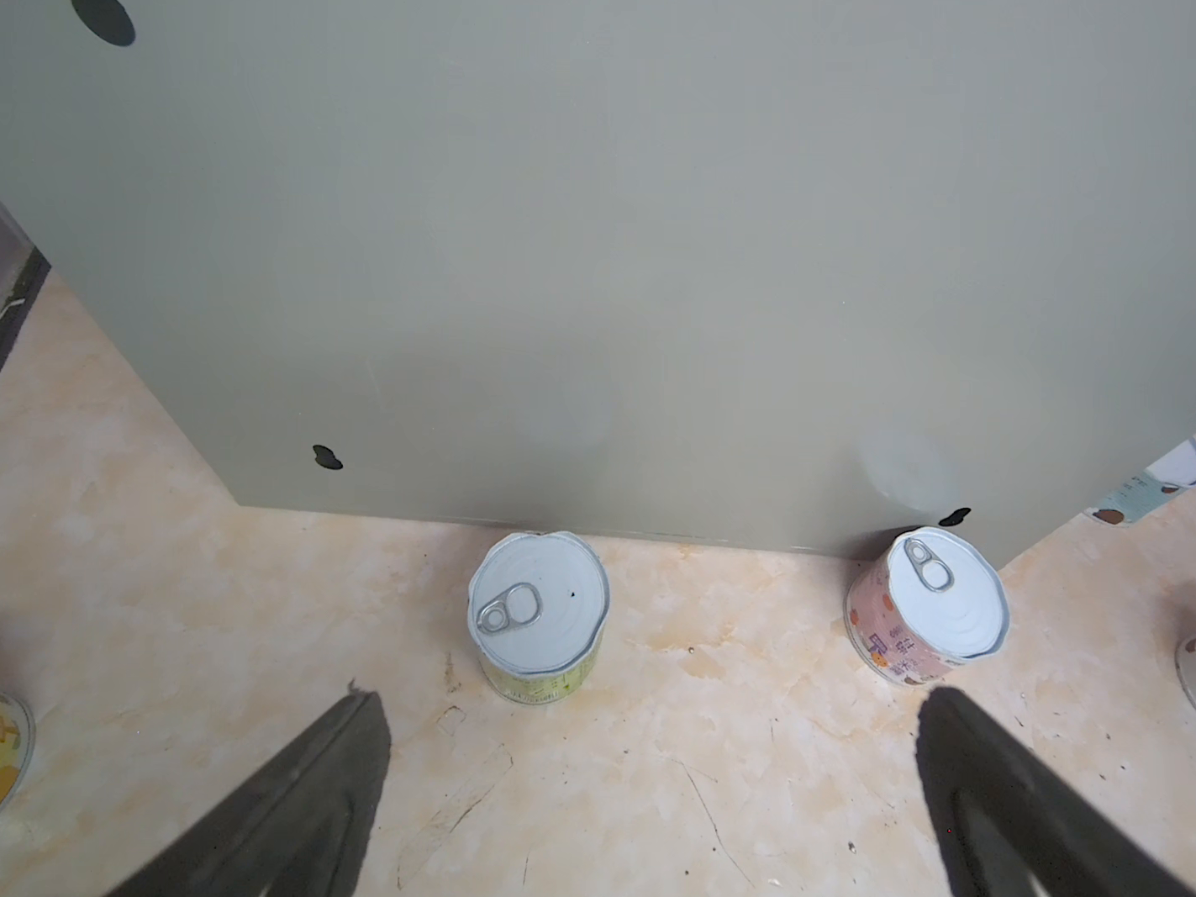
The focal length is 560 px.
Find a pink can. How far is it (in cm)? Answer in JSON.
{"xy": [925, 605], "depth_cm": 32.8}
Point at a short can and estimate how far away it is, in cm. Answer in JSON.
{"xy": [539, 588], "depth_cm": 30.2}
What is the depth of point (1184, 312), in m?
0.23
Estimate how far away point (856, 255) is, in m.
0.21
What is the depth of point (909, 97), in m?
0.17
